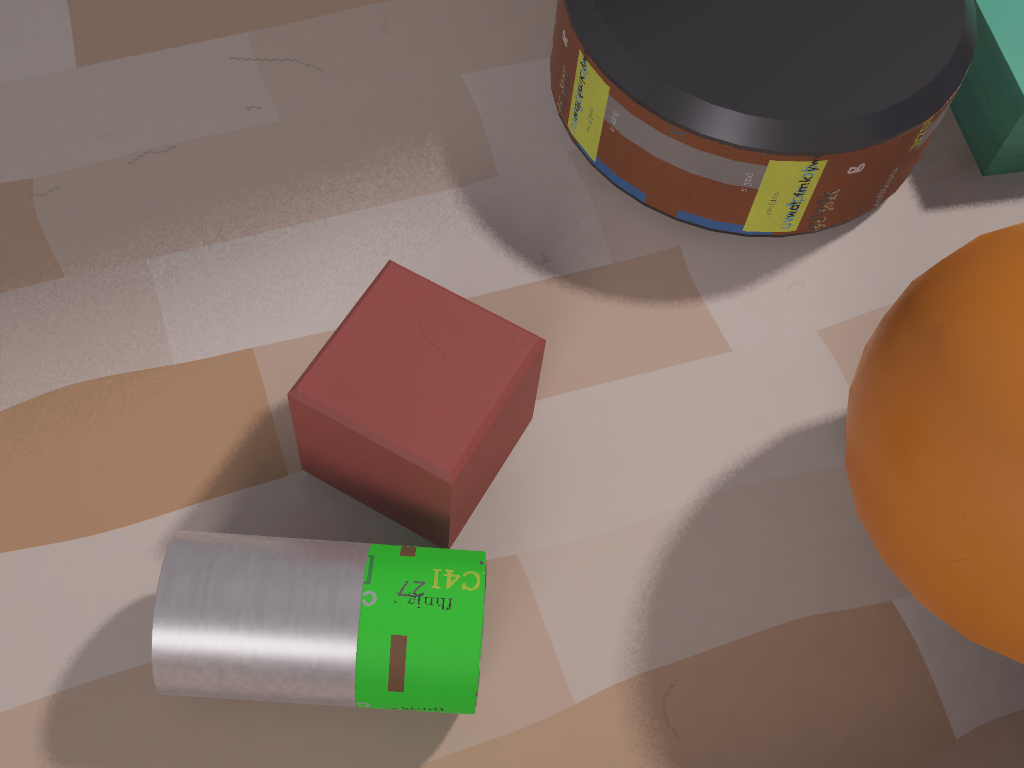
What is the distance between the point at 177,671 and the battery located at 319,622, measured point to point? Use a full sentence.
Answer:
The vector from the point at 177,671 to the battery located at 319,622 has a length of 2.3 centimeters.
How far is the block located at 416,402 from me, looking through this camera? Use a full sentence.
Answer:
The camera depth at the block located at 416,402 is 19.8 centimeters.
Quick one: depth of the point at 349,466? Use a full sentence.
Answer:
In camera coordinates, the point at 349,466 has a depth of 21.0 centimeters.
How far is the point at 177,671 from me, looking through this camera? Tell me briefly.
Answer:
The camera depth at the point at 177,671 is 18.6 centimeters.
